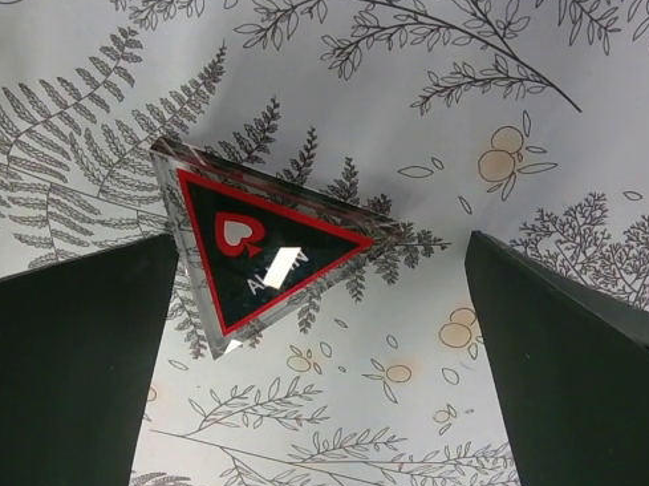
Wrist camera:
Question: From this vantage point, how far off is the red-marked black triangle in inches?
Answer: About 5.7 in

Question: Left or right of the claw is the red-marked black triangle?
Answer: Left

